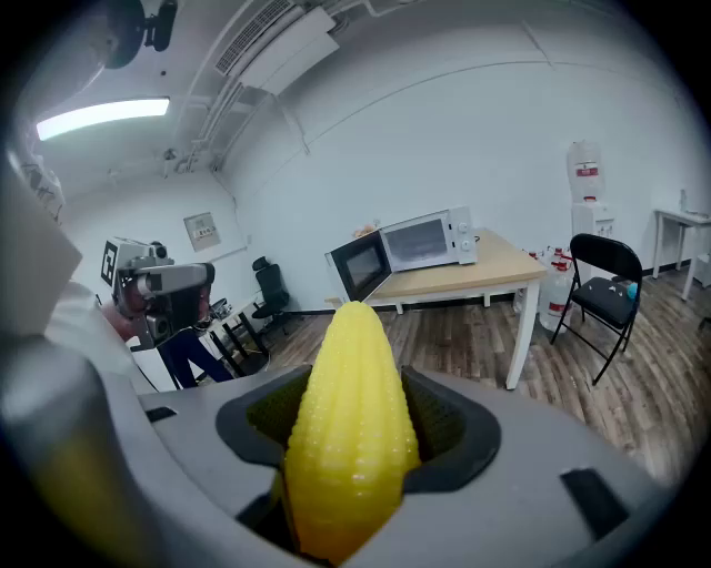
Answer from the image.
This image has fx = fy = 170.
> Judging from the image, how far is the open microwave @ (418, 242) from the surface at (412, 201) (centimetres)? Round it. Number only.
80
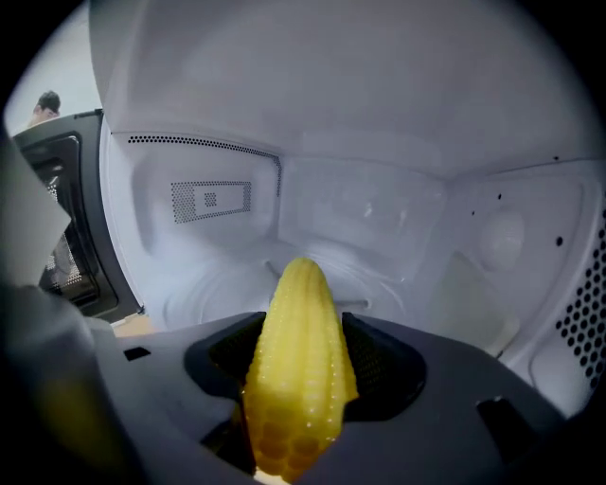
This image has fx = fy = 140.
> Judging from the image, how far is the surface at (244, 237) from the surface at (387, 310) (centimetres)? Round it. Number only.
25
